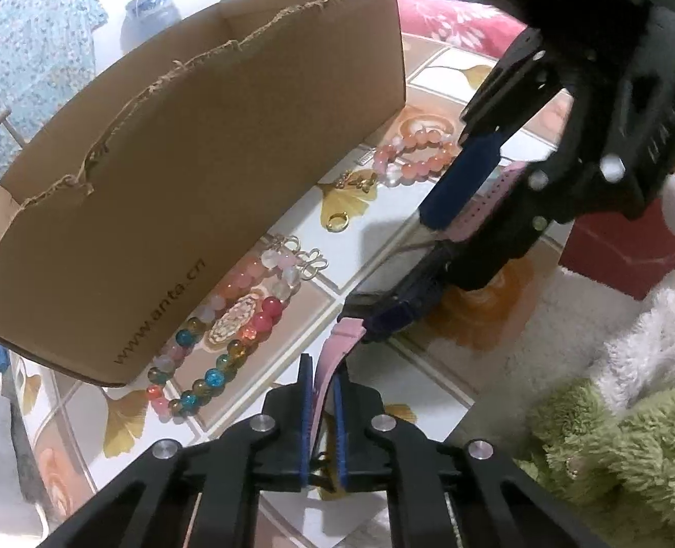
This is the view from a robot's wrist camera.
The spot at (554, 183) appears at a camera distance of 2.8 inches.
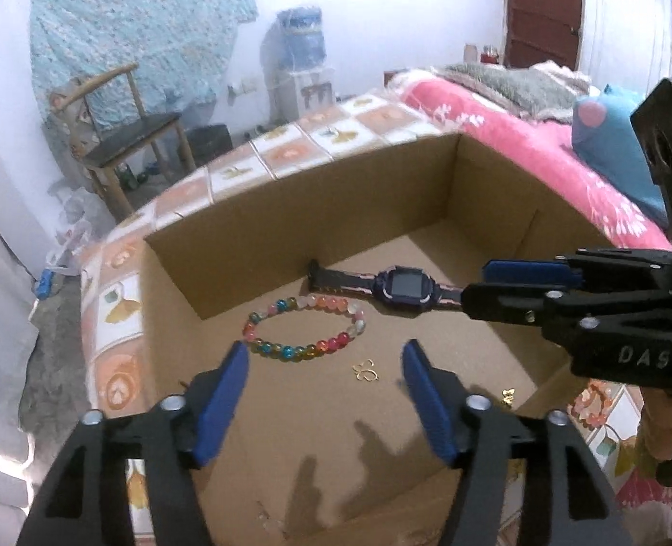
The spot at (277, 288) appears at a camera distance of 10.8 inches.
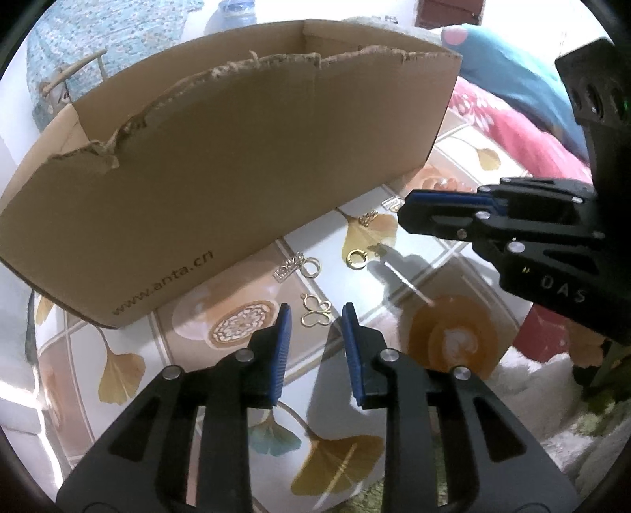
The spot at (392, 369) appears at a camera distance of 2.7 inches.
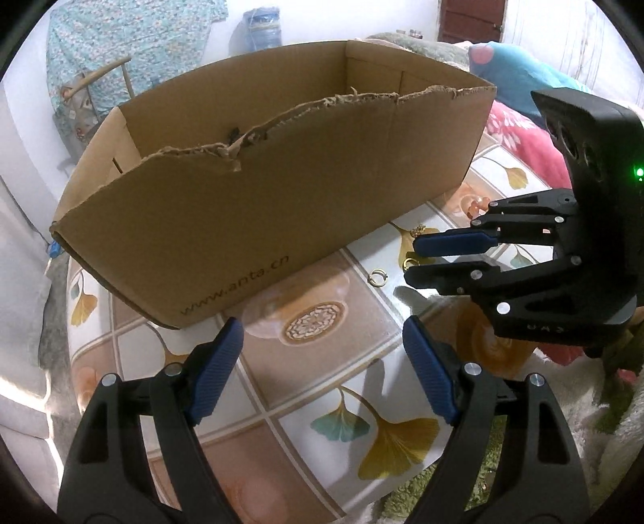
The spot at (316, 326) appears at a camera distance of 5.8 inches.
